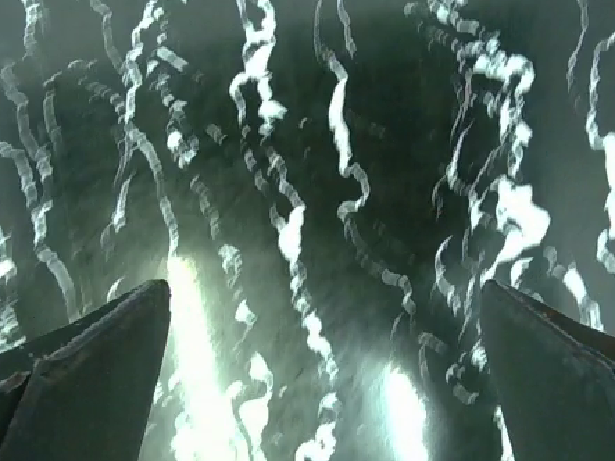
**Q: distance between pixel (239, 329) and pixel (179, 120)? Report lengths in mm.**
Looks like 124 mm.

**please estimate depth for pixel (456, 202)
Report lengths in mm.**
It's 293 mm away.

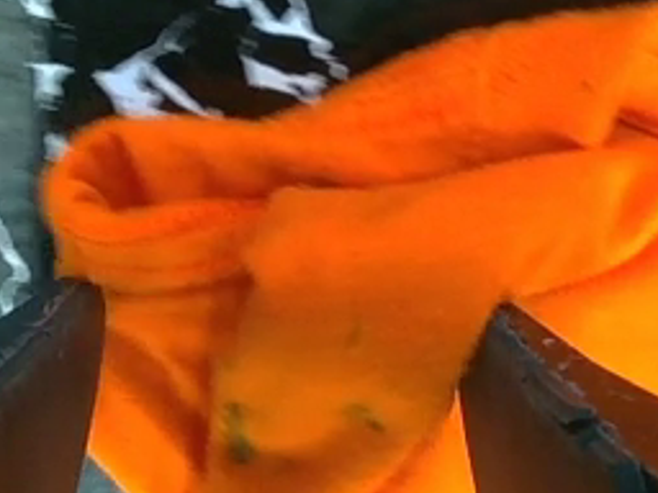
**Q: distance between pixel (104, 163) and pixel (230, 263)? Report lengths in mm.**
Looks like 22 mm.

**please estimate depth for pixel (104, 163)
Report lengths in mm.**
It's 138 mm away.

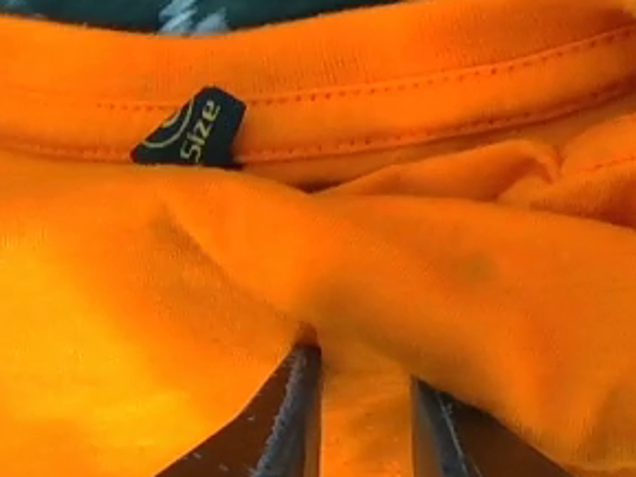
**Q: distance between pixel (590, 473) and pixel (265, 198)? Report lengths in mm.**
Looks like 60 mm.

**please estimate depth for pixel (467, 14)
Report lengths in mm.**
It's 127 mm away.

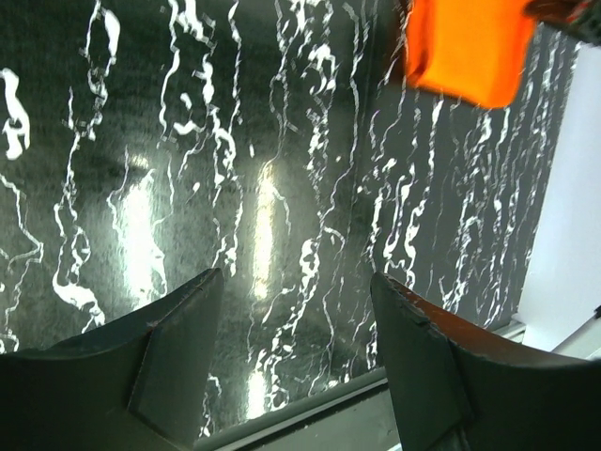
**Q: distance between pixel (238, 428) and pixel (146, 343)? Report lengths in mm.**
Looks like 375 mm.

**please estimate depth for pixel (238, 428)
Report lengths in mm.**
It's 396 mm away.

